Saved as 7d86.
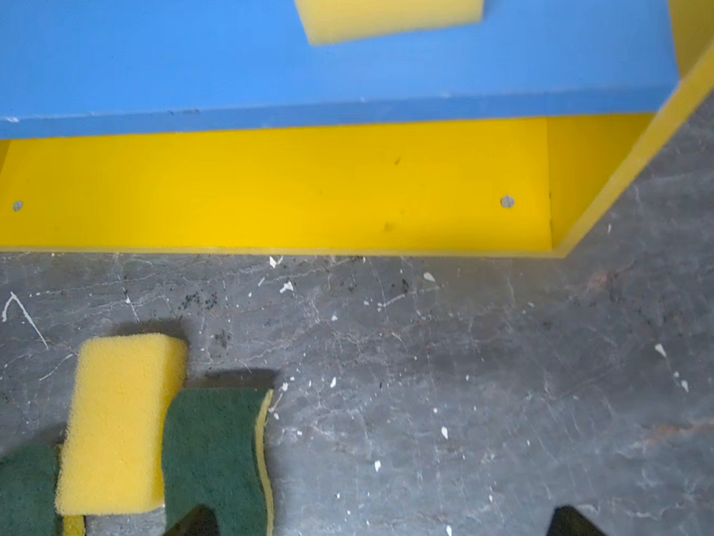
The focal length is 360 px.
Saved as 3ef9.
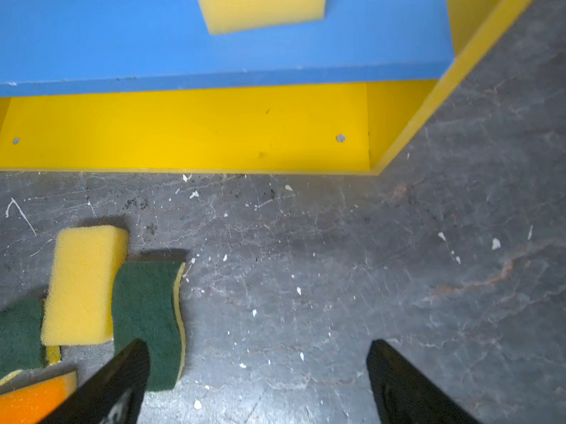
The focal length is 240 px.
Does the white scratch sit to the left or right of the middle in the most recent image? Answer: left
